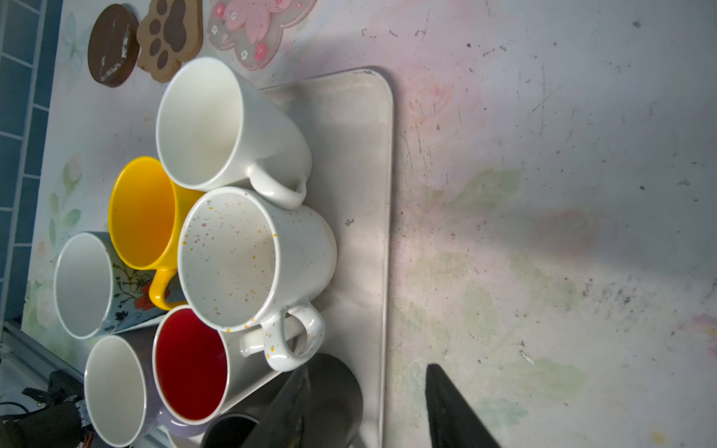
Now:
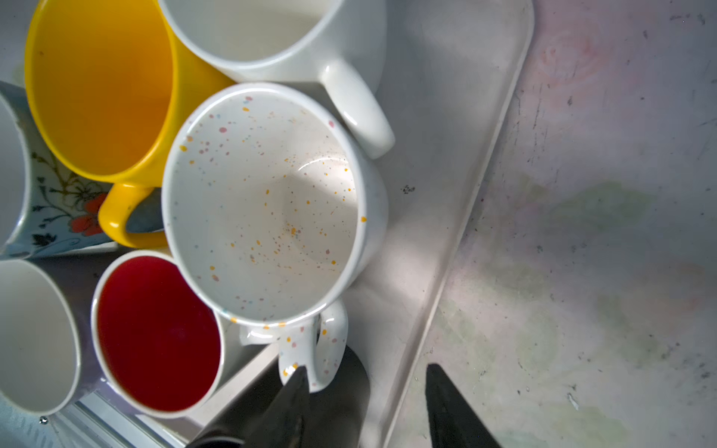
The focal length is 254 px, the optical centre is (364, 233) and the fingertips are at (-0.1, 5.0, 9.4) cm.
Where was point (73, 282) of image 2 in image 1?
[141, 344]
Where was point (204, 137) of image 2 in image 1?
[194, 233]
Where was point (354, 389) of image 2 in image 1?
[347, 393]
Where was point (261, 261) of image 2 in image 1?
[254, 301]
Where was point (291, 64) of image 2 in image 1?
[228, 173]
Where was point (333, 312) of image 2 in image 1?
[310, 319]
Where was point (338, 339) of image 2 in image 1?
[316, 336]
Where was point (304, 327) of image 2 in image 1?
[275, 321]
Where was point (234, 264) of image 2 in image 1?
[232, 305]
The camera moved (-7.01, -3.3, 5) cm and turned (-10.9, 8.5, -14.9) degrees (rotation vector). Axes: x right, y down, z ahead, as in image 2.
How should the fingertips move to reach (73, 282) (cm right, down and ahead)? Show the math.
Same point in image 1: (141, 344)
Lens distortion: small, but non-square pixels can throw off triangulation
Depth by eye ≈ 14.2 cm
Right of the camera ≈ -16.4 cm
Down from the camera ≈ 2.5 cm
Offset = (right, down, depth) - fingertips = (-16.4, 2.5, 14.2) - (-0.1, 5.0, 9.4) = (-16.3, -2.5, 4.8) cm
Would the fingertips close on that exact spot? no
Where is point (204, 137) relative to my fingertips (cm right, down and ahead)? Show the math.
Same point in image 1: (194, 233)
Lens distortion: small
Corrected for the turn = (194, 233) rotated by (10.9, -8.5, 14.9) degrees = (139, 124)
Disparity in x = 139 - 204 = -65 px
Pixels from centre = 139 - 364 = -225 px
Depth = (focal length · move right - pixels from centre · move ahead) / disparity = (254 · (-7.01) - (-225) · 5) / (-65) = (-1780.54 - (-1125)) / (-65) = -655.54 / (-65) = 10.1 cm
Right of the camera ≈ -6.4 cm
Down from the camera ≈ -3.6 cm
Offset = (right, down, depth) - fingertips = (-6.4, -3.6, 10.1) - (-0.1, 5.0, 9.4) = (-6.3, -8.6, 0.7) cm
Would the fingertips close on that exact spot? no
